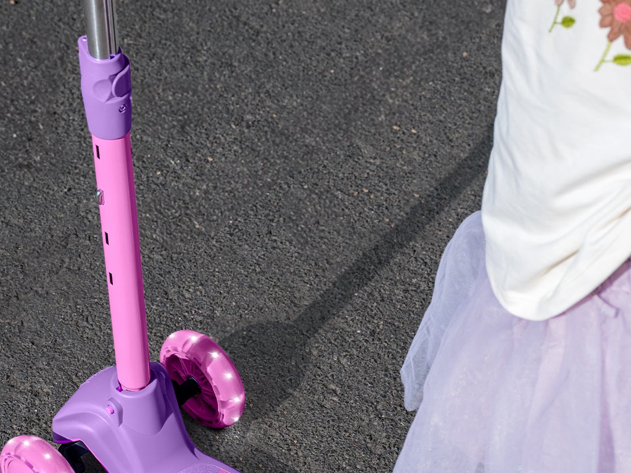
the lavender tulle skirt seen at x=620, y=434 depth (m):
1.283
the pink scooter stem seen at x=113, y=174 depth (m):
1.443
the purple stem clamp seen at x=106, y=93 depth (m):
1.384
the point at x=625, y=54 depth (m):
1.159
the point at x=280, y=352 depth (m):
1.874
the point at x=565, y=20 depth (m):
1.173
